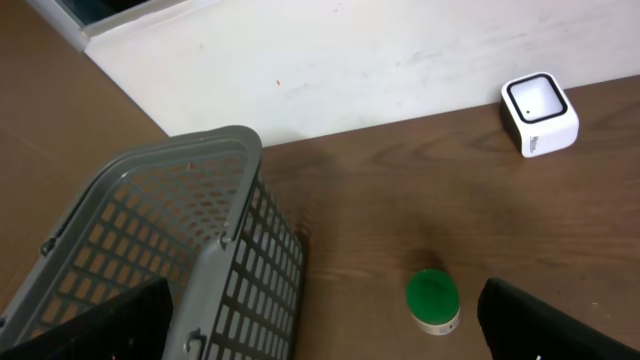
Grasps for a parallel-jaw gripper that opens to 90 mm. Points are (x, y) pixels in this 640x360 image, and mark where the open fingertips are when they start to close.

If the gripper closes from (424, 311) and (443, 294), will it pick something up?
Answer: No

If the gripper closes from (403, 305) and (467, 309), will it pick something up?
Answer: Yes

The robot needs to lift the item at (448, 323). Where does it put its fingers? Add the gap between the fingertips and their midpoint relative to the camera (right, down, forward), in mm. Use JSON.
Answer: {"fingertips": [[402, 307], [467, 296]], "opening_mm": 85, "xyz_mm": [150, 163, 433]}

